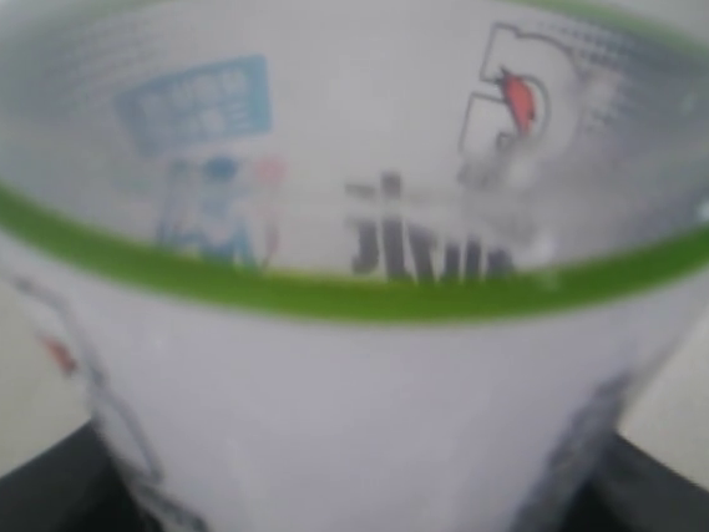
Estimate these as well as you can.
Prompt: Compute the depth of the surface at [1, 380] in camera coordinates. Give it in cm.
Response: 23.4 cm

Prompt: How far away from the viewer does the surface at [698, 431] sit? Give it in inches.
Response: 7.2 in

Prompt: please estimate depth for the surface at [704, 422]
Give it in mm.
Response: 186 mm

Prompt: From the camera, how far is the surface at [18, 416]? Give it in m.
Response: 0.220 m

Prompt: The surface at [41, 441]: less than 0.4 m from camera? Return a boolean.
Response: true

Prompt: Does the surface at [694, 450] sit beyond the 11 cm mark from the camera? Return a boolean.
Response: true

